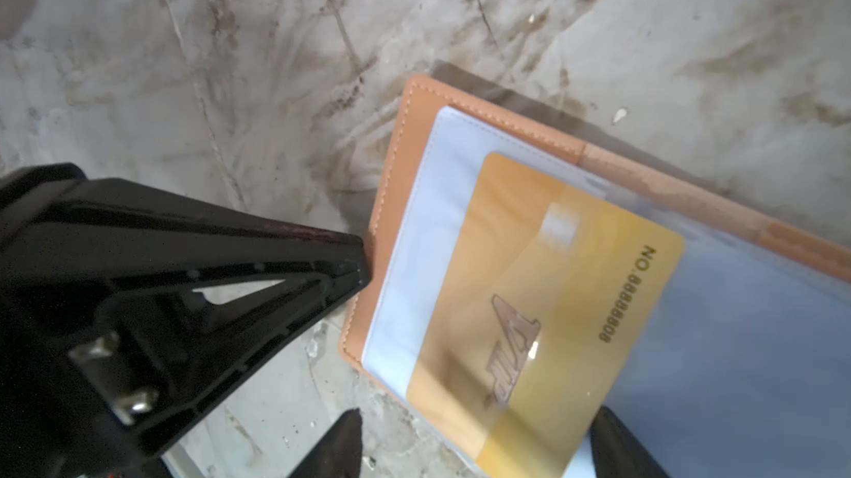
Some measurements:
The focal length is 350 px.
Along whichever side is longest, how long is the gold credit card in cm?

8.4

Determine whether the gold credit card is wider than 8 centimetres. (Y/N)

N.

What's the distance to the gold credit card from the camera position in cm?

8.9

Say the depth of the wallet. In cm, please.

7.3

